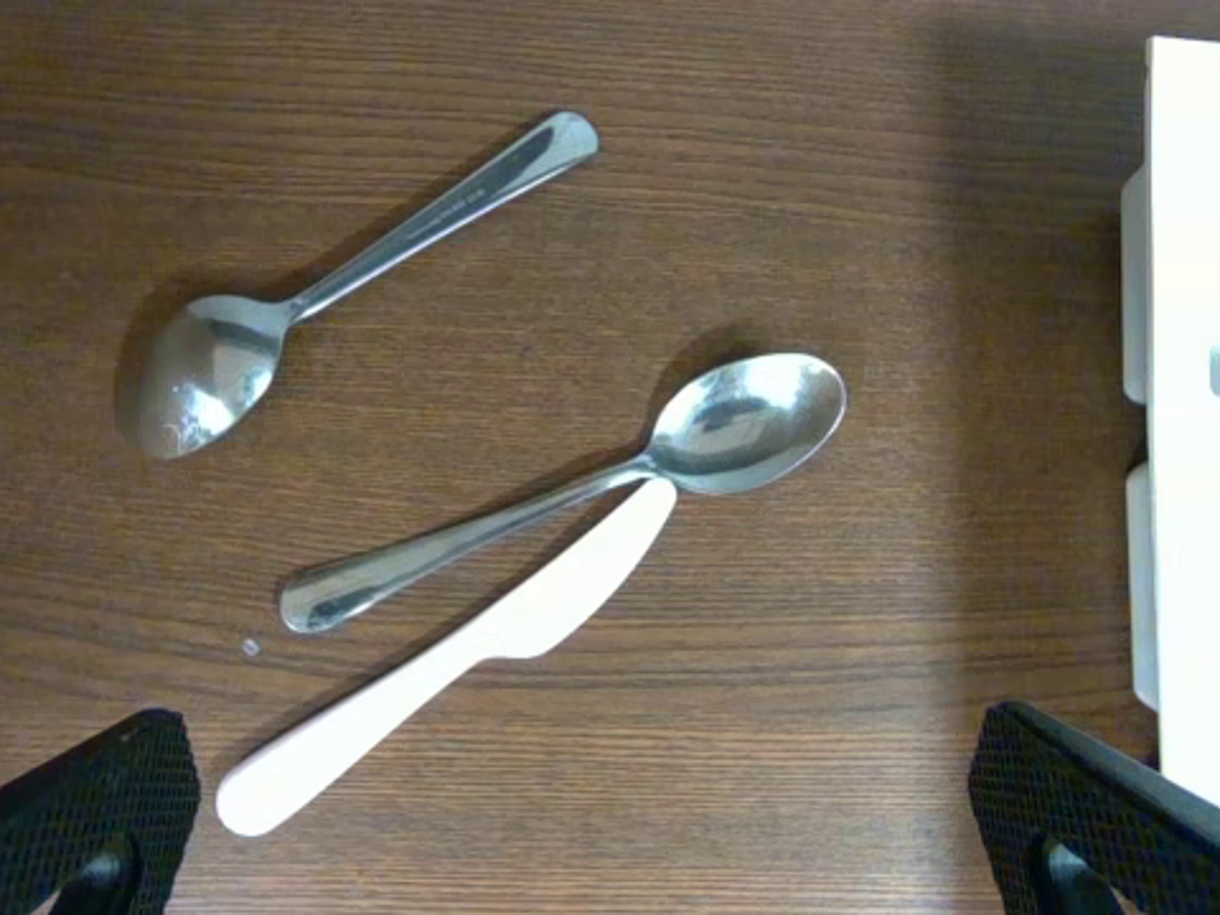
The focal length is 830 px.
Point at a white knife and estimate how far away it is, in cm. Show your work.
Location: (291, 771)
Edges: (225, 822), (665, 519)
Apparent size = sqrt((665 - 225)**2 + (822 - 519)**2) = 534 px
Physical size ~ 16.8 cm
Distance from the camera = focal length * physical size / apparent size = 830 * 16.8 / 534 = 26.1 cm
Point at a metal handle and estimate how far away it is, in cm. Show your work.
Location: (555, 148)
Edges: (323, 278), (590, 125)
Apparent size = sqrt((590 - 323)**2 + (278 - 125)**2) = 308 px
Physical size ~ 10.7 cm
Distance from the camera = focal length * physical size / apparent size = 830 * 10.7 / 308 = 28.8 cm
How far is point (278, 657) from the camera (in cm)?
26.4
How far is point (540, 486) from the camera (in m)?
0.28
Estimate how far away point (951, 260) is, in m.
0.29
